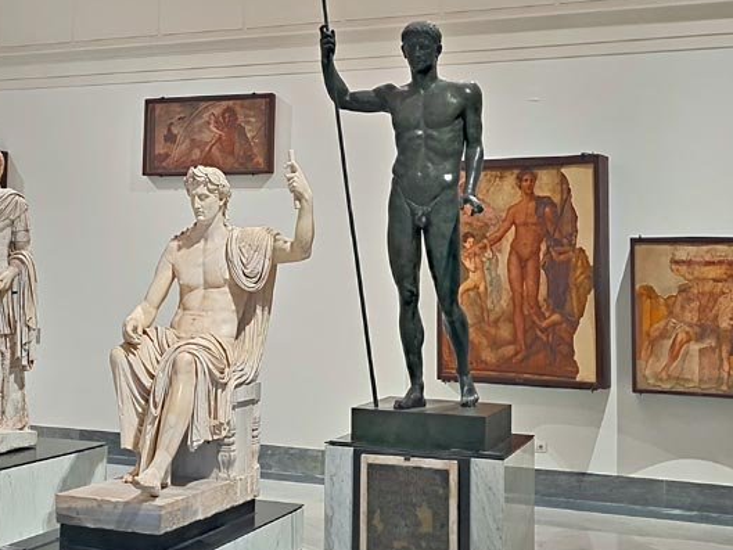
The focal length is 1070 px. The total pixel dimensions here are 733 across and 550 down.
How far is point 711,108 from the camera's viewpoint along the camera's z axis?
8942 millimetres

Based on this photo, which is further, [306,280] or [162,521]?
[306,280]

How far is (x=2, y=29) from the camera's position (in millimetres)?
11018

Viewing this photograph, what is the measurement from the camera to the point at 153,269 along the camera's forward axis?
10427 millimetres

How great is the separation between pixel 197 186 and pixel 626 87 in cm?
412

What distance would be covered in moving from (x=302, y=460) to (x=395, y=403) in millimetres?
3873

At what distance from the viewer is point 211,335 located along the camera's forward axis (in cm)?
660

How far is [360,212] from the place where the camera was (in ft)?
32.3

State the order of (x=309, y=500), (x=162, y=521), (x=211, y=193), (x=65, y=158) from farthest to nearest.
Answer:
1. (x=65, y=158)
2. (x=309, y=500)
3. (x=211, y=193)
4. (x=162, y=521)

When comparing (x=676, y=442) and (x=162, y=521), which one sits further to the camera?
(x=676, y=442)

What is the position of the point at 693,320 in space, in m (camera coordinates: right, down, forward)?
(2.56, 0.35, 8.76)

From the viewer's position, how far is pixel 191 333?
21.9 feet

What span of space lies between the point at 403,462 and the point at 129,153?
5.71m

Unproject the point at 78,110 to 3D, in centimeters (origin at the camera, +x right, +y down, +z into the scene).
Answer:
(-295, -168, 1069)

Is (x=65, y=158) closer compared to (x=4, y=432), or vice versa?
(x=4, y=432)

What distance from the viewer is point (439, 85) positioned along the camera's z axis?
20.5ft

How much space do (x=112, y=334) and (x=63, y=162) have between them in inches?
73.3

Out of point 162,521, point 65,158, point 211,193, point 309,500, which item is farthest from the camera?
point 65,158

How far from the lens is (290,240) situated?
6.86 meters

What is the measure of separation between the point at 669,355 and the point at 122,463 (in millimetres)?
5086

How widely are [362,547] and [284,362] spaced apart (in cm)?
413

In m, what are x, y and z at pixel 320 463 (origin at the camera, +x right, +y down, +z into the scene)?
(-0.42, 1.69, 9.73)

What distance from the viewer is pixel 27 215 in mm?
7492
